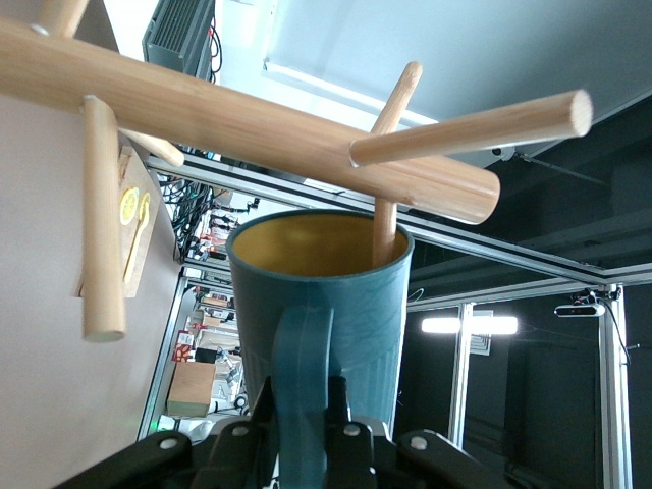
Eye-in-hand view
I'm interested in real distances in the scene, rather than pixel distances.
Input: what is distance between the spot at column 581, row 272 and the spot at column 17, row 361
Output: Best guess: 1177 millimetres.
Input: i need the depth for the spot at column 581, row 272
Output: Maybe 1036 millimetres.
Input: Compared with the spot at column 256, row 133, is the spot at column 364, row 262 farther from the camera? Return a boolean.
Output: true
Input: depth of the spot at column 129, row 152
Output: 609 millimetres from the camera.
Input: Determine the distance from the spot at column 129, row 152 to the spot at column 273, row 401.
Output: Looks like 590 millimetres.
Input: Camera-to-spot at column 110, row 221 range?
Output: Roughly 112 millimetres from the viewpoint.
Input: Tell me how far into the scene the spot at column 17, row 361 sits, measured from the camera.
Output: Roughly 420 millimetres.
